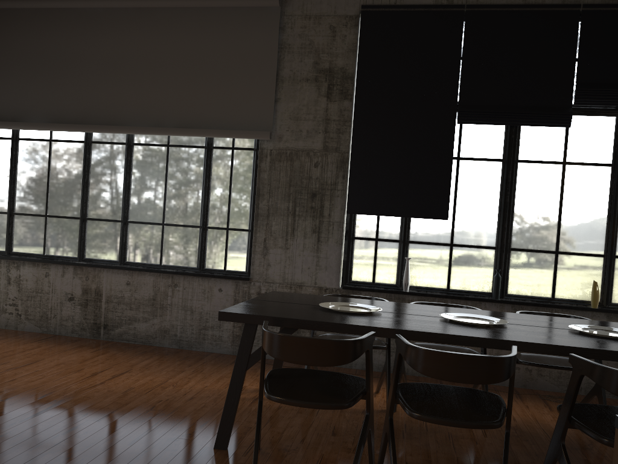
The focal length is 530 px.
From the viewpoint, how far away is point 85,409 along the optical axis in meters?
4.51

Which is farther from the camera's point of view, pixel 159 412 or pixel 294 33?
pixel 294 33

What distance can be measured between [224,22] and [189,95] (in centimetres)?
100

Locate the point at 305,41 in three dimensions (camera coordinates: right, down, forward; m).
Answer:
(-0.05, -2.56, 6.60)

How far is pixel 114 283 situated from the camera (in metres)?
7.09

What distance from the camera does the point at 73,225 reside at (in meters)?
7.30

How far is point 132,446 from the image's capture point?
3.82 meters

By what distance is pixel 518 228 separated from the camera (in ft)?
20.6

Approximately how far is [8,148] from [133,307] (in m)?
2.90

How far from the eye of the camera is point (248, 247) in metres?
6.85

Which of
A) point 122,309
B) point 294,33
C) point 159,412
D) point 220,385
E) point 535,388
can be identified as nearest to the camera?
point 159,412

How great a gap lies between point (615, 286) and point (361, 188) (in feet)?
10.2

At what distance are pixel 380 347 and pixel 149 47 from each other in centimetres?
485

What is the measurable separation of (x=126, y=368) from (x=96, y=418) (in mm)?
1540

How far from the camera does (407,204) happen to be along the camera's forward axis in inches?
253

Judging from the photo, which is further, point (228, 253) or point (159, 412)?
point (228, 253)

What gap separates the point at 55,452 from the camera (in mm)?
3646

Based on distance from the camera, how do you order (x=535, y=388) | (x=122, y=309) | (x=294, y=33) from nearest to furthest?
(x=535, y=388) < (x=294, y=33) < (x=122, y=309)

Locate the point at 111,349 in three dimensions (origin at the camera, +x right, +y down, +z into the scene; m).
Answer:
(-2.46, 1.25, 6.65)

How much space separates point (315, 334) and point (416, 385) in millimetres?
1760

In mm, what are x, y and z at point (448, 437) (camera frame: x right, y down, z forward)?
(1161, 1565, 4447)

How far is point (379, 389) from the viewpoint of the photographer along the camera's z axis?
218 inches

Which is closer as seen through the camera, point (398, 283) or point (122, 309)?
point (398, 283)
